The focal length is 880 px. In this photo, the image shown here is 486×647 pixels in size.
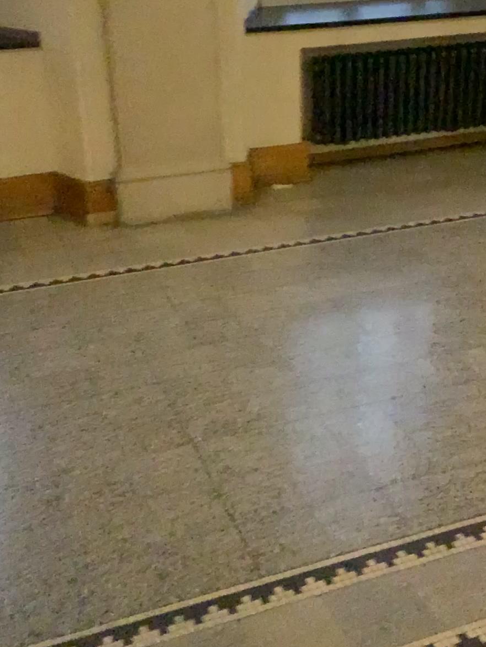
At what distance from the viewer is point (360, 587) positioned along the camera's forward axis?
2.05 meters

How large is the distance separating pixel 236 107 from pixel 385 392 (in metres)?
2.38

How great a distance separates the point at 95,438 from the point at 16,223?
2196 millimetres

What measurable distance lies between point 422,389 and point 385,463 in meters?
0.43

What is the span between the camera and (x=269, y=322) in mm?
3331

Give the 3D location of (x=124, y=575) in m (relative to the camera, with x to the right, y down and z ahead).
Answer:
(-0.28, 0.59, 2.12)

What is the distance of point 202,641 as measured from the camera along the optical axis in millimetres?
1923

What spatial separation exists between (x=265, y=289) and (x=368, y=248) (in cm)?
65

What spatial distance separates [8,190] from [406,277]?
2188 millimetres

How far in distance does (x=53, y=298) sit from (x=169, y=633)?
6.38 ft

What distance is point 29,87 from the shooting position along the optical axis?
4.39 metres

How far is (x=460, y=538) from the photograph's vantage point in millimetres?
2187

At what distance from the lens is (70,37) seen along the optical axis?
416cm

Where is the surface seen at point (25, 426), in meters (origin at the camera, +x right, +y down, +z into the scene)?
(-0.66, 0.31, 2.73)

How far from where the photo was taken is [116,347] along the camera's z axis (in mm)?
3198

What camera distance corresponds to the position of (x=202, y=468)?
251 centimetres

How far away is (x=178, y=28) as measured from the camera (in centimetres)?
418

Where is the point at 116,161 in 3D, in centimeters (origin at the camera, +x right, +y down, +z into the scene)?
(-64, -81, 437)
